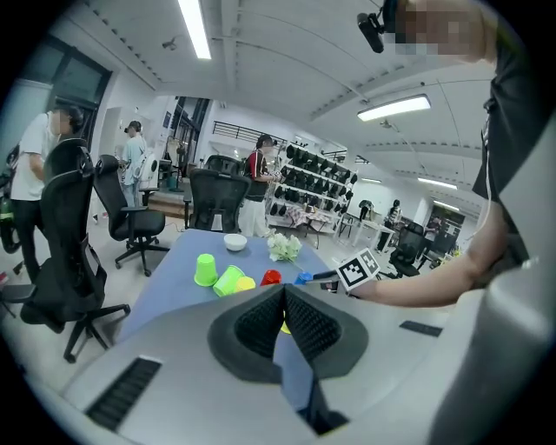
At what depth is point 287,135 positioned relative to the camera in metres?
4.810

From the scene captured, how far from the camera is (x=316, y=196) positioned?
3.009m

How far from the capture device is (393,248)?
150.72 inches

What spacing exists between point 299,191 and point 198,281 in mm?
2698

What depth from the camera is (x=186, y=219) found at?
3.907ft

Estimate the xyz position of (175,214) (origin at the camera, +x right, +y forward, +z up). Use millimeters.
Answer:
(-2009, 2093, 134)

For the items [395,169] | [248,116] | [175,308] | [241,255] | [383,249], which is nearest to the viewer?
[175,308]

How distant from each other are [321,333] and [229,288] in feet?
1.036

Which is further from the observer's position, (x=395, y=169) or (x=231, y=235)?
(x=395, y=169)

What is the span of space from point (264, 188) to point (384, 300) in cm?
180.4

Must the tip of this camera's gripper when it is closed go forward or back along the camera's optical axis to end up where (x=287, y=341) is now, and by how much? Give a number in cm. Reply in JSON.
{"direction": "forward", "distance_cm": 13.7}

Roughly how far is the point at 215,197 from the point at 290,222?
186.7cm

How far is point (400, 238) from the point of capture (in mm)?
1886

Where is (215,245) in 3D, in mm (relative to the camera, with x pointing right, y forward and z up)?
(-299, 545, -109)

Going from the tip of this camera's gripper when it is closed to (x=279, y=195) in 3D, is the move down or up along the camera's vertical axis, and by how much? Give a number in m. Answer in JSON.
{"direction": "up", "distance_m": 0.584}

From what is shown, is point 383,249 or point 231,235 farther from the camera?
point 383,249

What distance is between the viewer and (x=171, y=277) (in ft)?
1.012

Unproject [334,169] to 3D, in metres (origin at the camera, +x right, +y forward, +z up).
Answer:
(1.247, 2.892, 1.230)

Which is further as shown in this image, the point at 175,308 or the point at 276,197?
the point at 276,197

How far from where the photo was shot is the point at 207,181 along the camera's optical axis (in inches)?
36.98

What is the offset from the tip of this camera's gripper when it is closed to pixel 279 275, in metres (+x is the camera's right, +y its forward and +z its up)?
(-0.015, 0.256, -0.107)

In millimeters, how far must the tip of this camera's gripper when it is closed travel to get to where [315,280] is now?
286

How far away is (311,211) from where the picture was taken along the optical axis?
253.8cm

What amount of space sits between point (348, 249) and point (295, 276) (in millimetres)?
3064

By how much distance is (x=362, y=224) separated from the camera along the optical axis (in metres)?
3.165

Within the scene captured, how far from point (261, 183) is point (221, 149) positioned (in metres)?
4.695

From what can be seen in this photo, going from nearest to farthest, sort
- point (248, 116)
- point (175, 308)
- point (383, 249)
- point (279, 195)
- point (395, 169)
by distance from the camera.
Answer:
point (175, 308), point (279, 195), point (383, 249), point (395, 169), point (248, 116)
